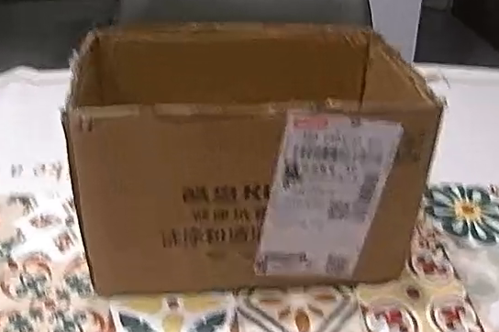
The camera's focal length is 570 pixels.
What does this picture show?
An open brown cardboard box with a white label on its front sits on a colourful patterned surface.

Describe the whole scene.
A brown cardboard box with its top open stands on a white surface with a colourful floral, tile-like pattern. Its front has dark printed characters and a slanted white label that looks like a shipping label. The background behind it is mostly grey and dark.

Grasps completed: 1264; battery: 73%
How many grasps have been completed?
1264 grasps have been completed.

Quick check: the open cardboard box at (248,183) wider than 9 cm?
Yes

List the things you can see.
A cardboard box, a white label stuck to it, and a patterned surface under it.

